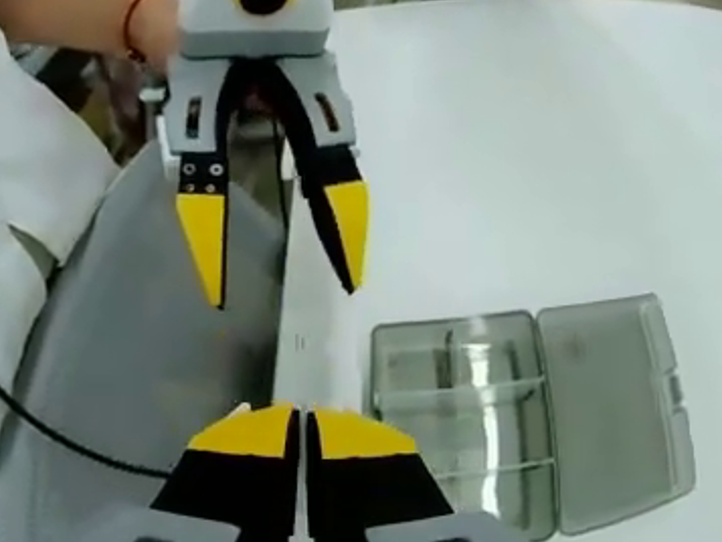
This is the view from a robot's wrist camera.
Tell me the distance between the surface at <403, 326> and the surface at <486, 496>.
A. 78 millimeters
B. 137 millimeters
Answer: B. 137 millimeters
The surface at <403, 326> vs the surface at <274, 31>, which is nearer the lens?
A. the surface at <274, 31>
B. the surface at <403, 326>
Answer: A. the surface at <274, 31>
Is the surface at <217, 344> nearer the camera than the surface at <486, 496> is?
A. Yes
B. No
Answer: B. No
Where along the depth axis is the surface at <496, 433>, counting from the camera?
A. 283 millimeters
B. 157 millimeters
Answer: A. 283 millimeters
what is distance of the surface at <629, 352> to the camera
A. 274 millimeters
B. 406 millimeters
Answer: A. 274 millimeters
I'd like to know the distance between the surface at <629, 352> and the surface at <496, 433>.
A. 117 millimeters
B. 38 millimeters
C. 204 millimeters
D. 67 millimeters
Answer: A. 117 millimeters
